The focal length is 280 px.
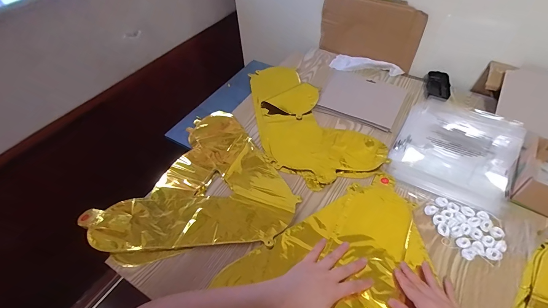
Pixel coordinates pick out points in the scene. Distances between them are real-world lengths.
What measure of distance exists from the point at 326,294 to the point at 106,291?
3.999 feet

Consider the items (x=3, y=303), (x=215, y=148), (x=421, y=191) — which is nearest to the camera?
(x=421, y=191)

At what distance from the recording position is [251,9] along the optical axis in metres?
1.136

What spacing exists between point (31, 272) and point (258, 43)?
4.078ft

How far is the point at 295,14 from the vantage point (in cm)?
129.6

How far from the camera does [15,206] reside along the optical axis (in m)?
0.873

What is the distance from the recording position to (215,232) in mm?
519

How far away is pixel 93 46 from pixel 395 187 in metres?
0.865

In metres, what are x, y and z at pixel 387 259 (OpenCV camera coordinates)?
(0.190, 0.176, 0.475)

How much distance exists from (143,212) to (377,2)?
756 millimetres

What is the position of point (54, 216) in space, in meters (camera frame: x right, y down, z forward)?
(-0.760, 0.218, 0.982)

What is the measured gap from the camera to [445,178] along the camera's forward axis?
1.919 ft

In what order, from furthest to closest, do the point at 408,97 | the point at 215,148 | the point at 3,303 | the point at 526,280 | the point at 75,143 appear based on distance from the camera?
the point at 3,303
the point at 75,143
the point at 408,97
the point at 215,148
the point at 526,280

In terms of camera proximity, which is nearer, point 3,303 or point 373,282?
point 373,282

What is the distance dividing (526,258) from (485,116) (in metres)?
0.336

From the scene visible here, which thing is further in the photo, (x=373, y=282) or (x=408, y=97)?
(x=408, y=97)

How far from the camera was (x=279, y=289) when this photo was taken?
0.414m

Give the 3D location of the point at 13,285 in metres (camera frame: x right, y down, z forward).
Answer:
(-0.935, 0.474, 1.019)

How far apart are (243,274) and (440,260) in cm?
33.0

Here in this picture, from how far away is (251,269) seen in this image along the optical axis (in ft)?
1.578

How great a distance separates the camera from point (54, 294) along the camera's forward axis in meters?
1.145

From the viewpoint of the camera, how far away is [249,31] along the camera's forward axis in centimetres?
117.5

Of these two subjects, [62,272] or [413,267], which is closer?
[413,267]
